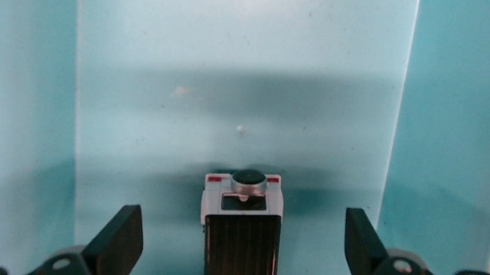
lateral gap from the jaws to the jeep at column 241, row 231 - left 0.4 centimetres
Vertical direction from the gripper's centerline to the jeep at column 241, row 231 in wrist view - down
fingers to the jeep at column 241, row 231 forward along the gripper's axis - 2.5 centimetres
